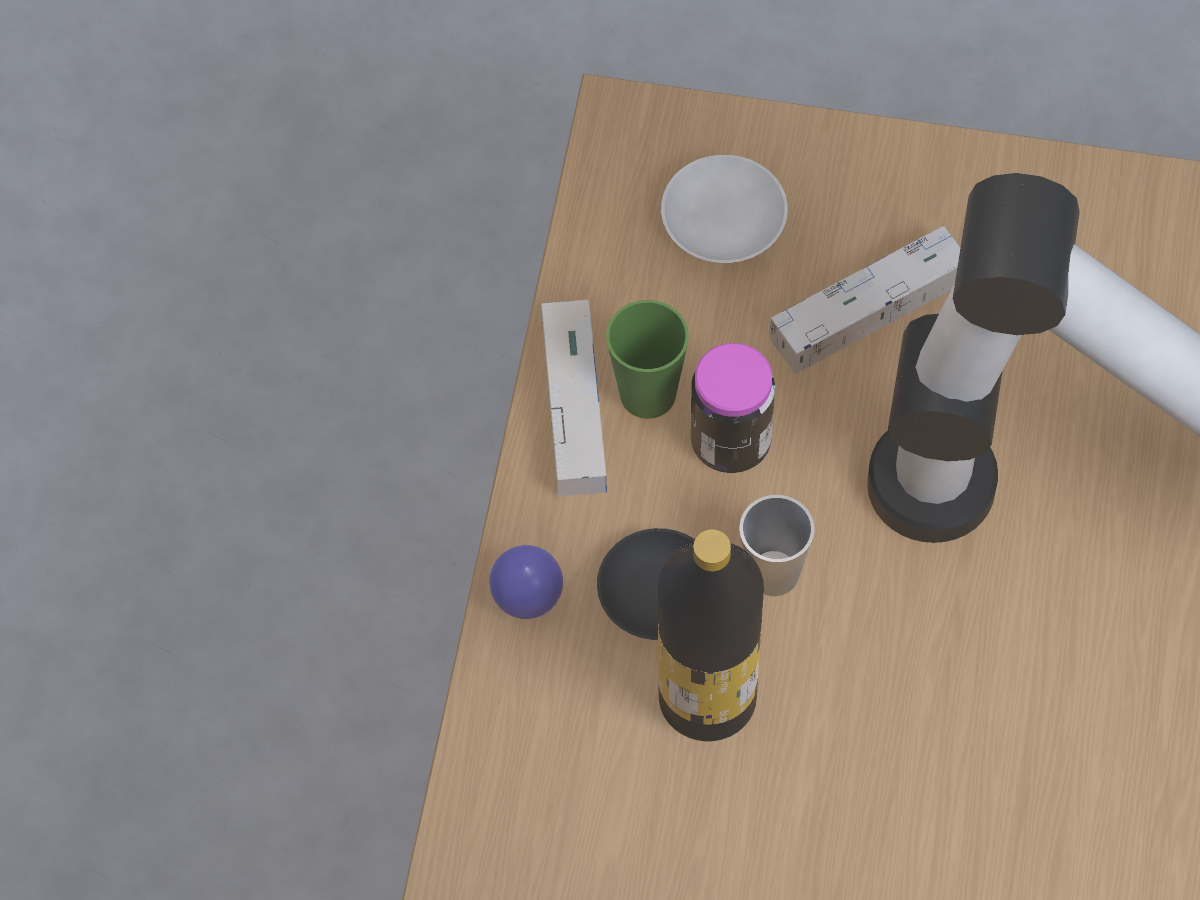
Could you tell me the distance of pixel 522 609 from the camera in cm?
289.0

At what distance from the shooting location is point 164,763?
374.1 cm

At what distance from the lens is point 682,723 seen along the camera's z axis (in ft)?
9.368

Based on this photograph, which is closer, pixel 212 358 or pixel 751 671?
pixel 751 671

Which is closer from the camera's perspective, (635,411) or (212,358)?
(635,411)

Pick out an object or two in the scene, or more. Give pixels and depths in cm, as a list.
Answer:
- box (574,398): 299.5 cm
- ball (526,581): 288.0 cm

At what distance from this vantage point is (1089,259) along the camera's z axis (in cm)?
259.8

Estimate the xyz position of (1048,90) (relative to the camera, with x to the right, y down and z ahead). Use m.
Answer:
(0.574, -0.460, 4.142)

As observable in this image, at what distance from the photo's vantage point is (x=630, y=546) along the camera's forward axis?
2947mm

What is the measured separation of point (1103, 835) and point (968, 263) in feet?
1.869

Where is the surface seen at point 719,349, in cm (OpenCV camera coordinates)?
(10.8, -9.0, 291.4)

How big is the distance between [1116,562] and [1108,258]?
32.1 centimetres

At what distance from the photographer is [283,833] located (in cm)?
370.0

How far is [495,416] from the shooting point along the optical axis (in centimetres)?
394.1

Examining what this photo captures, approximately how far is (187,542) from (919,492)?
122.7 cm

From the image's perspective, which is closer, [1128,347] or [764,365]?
[1128,347]

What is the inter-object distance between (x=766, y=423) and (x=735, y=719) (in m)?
0.277

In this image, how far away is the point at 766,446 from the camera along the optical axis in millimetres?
2981
